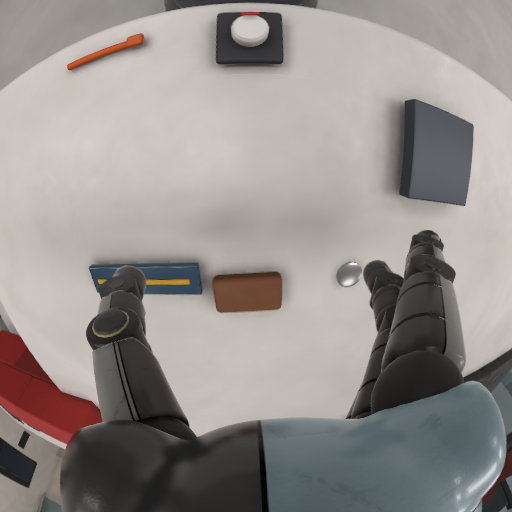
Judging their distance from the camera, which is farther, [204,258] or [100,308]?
[204,258]

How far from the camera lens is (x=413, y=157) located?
9.27 inches

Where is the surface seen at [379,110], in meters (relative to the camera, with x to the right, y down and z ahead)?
(0.169, -0.199, 0.242)

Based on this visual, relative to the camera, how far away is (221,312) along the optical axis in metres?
0.339

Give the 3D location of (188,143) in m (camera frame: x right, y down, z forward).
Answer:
(-0.084, -0.140, 0.257)

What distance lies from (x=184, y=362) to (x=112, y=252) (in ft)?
0.854

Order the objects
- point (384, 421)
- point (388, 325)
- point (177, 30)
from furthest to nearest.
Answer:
point (177, 30)
point (388, 325)
point (384, 421)

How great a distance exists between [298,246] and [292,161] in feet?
0.388

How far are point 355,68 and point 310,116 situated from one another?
0.103 metres

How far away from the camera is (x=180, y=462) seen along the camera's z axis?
0.023 metres

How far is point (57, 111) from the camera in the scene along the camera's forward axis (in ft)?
0.685

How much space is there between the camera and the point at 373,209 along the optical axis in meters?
0.304

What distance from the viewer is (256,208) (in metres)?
0.298

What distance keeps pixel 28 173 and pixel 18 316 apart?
417mm

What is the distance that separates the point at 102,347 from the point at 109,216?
27.8 centimetres

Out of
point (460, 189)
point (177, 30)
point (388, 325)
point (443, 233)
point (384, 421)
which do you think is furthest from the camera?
point (443, 233)

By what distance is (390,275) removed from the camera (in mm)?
134

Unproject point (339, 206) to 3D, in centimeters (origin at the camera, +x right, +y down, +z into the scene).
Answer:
(11.5, -6.8, 30.1)

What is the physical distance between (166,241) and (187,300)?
10.4cm

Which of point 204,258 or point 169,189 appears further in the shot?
point 204,258

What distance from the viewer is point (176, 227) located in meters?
0.304

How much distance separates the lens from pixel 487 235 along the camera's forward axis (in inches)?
13.05
